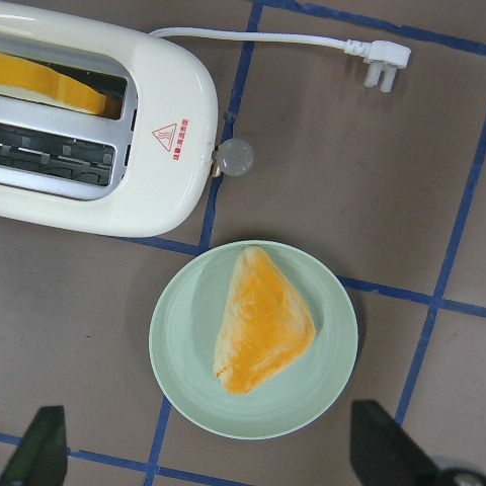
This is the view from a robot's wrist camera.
[request] Where does the white plug seen at 387,56 sit, left or right, with respect to the gripper?
[reply] Right.
[request] In the wrist-mounted camera's picture, how far above or below the tool's aim does the white plug seen at 387,56 appear?
[reply] 19.8 centimeters up.
